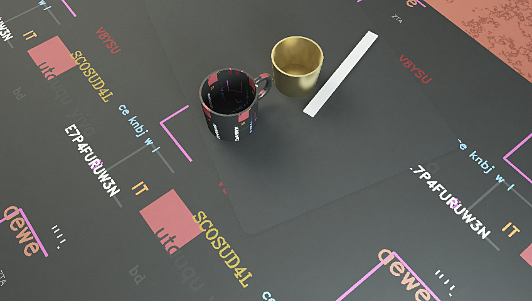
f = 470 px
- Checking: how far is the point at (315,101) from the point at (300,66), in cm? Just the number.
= 7.5
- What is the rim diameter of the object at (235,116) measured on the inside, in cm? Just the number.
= 8.0
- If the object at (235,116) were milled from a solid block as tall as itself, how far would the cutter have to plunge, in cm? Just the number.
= 7.3
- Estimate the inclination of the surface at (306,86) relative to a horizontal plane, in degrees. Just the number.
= 84
